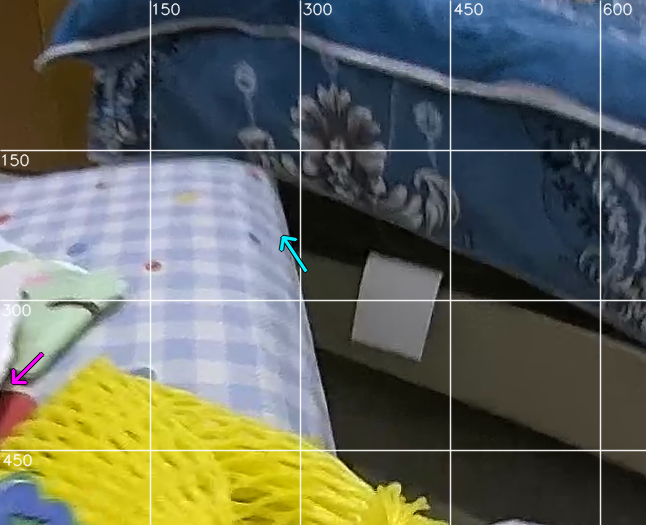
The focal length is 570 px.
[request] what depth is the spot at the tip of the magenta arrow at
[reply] 23.9cm
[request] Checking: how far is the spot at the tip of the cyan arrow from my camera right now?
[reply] 43.8cm
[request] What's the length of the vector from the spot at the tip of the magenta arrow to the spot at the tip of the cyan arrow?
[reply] 24.1cm
